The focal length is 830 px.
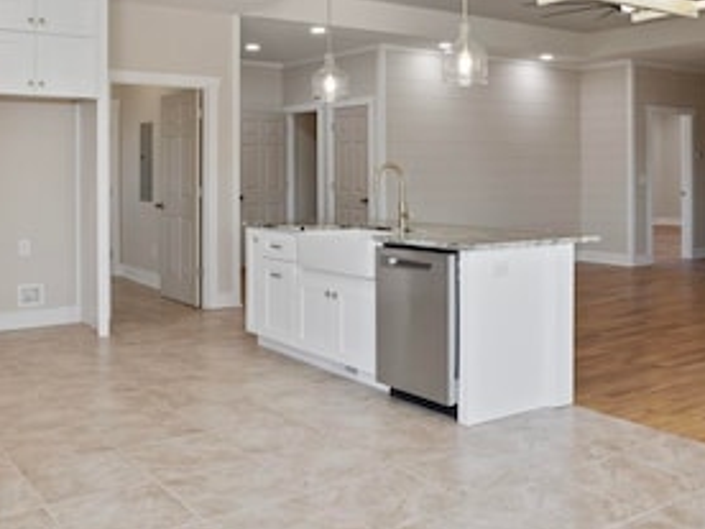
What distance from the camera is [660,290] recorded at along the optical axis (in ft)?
26.8

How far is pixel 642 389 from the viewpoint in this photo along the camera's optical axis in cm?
460

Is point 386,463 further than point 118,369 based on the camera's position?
No

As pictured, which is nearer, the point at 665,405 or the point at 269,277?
the point at 665,405

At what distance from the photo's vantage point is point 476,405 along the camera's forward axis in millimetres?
4036

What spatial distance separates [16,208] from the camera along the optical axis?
6262 millimetres

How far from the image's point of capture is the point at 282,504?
10.2 ft

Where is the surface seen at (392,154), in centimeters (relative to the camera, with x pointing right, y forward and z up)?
(42, 881, 120)

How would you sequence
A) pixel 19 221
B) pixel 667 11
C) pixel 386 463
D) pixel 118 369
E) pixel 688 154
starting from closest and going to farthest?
pixel 667 11 → pixel 386 463 → pixel 118 369 → pixel 19 221 → pixel 688 154

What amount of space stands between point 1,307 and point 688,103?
8645 mm

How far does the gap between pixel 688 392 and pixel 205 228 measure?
4024 mm

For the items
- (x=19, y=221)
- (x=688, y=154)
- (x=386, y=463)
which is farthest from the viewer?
(x=688, y=154)

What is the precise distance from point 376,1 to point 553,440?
4962mm

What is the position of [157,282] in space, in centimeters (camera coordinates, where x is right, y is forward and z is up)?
(-198, 842, -15)

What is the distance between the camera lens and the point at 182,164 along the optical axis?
7325 millimetres

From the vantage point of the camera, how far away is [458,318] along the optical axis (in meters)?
3.97

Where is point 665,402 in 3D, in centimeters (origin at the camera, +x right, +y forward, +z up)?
(159, 435, -68)

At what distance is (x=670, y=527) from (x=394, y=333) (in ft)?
5.71

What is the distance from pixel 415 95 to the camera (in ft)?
29.2

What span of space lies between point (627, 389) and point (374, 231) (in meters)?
1.61

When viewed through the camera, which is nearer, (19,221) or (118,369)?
(118,369)

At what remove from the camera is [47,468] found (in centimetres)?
347

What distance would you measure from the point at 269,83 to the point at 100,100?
469 cm
